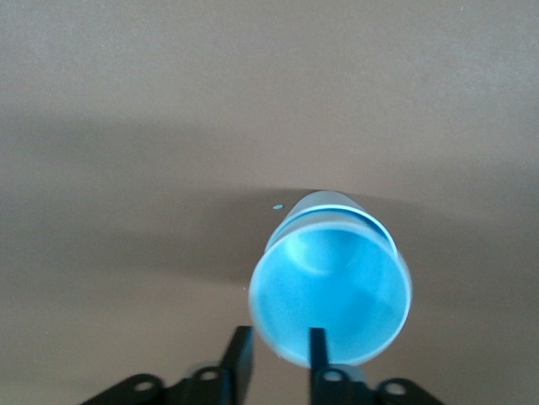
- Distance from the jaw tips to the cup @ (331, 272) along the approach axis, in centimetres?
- About 11.6 centimetres along the axis.
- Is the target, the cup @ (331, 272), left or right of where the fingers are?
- That's right.
